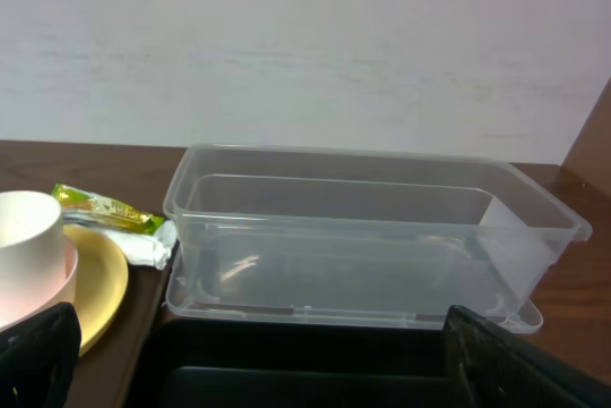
> If I widen the canvas only on the side opposite where the white cup lies relative to the gripper, do I extend the right or left edge?
Right.
> Reading the camera's view from left to right, is the gripper reached after the white cup?
Yes.
> Where should a highlight box go to cover the yellow plate located at x=102, y=283, left or right?
Left.
